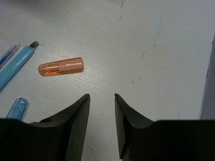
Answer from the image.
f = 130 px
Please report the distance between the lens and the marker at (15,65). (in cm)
About 23.7 cm
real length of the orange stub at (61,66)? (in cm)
About 8.5 cm
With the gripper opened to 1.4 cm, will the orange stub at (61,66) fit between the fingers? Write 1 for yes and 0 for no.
0
